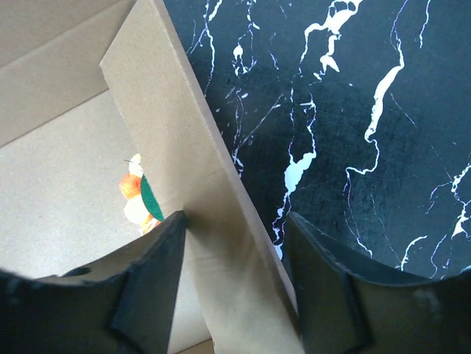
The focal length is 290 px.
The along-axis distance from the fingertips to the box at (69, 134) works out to 2.6 inches.
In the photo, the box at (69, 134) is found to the left of the gripper.
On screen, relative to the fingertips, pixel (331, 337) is lower.
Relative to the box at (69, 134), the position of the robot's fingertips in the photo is lower.
